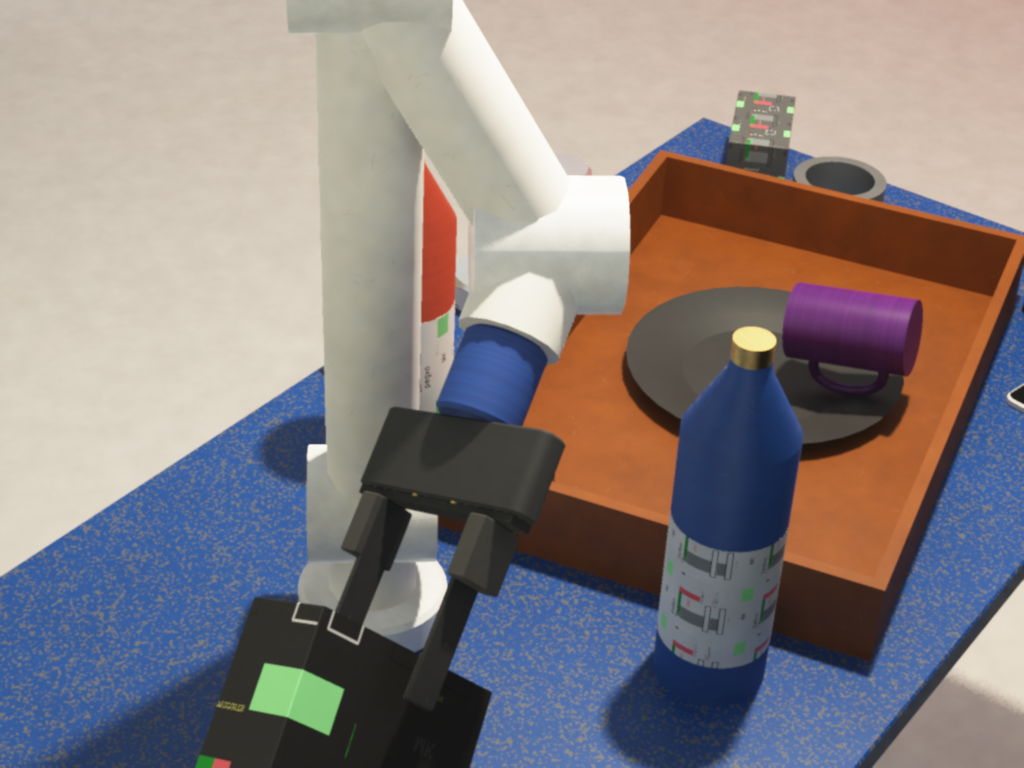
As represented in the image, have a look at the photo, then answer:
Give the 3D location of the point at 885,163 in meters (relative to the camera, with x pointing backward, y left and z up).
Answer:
(-3.909, -0.788, 0.465)

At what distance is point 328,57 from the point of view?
1.133m

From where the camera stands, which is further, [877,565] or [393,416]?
[877,565]

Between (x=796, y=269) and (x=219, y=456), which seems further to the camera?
(x=796, y=269)

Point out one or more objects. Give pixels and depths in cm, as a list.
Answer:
- box (761, 133): 205.3 cm
- mug (852, 333): 168.4 cm

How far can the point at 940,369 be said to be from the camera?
71.33 inches

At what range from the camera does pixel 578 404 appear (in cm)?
173.9

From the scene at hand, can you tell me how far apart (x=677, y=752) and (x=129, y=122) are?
9.270ft

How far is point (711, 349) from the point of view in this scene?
1817 millimetres

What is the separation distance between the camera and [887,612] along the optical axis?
1501 mm

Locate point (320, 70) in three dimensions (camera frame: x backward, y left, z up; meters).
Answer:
(-1.150, 0.119, 0.195)

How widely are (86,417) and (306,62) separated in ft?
4.568

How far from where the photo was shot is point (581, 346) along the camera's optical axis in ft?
5.968

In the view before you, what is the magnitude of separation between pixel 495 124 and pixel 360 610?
31.6cm

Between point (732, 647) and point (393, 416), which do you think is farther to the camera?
point (732, 647)

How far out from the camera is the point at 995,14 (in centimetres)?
457.0

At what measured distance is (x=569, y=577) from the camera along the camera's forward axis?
5.060ft

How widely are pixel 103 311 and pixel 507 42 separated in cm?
140.0
